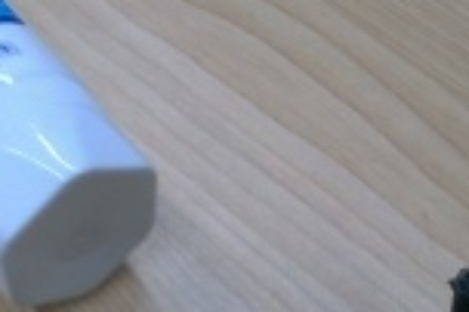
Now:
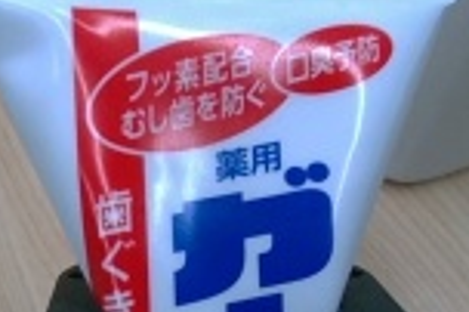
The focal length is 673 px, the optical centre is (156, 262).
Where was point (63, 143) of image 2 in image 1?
moved
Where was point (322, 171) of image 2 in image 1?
moved
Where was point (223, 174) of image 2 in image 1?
moved
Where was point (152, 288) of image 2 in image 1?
moved
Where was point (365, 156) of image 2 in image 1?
moved
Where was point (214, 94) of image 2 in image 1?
moved
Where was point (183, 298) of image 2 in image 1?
moved
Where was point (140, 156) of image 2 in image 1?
moved
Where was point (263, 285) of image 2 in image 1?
moved
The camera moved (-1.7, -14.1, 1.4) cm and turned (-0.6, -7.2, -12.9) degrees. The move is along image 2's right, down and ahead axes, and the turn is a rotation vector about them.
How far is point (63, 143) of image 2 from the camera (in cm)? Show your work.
Same point in image 1: it moved, so can't triangulate
Depth ≈ 7.3 cm
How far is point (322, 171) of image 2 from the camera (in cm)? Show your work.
Same point in image 1: it moved, so can't triangulate
Depth ≈ 7.6 cm
